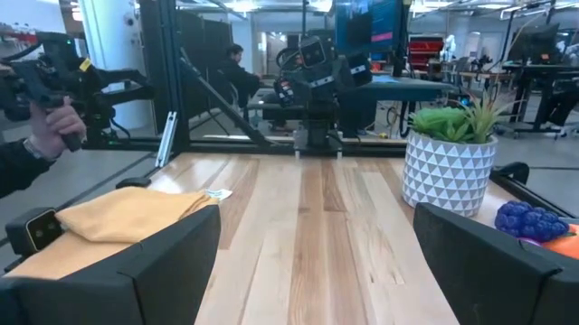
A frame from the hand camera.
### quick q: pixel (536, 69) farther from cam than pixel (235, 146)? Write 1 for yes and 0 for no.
1

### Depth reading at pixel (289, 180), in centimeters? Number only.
61.3

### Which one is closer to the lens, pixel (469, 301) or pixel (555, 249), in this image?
pixel (469, 301)

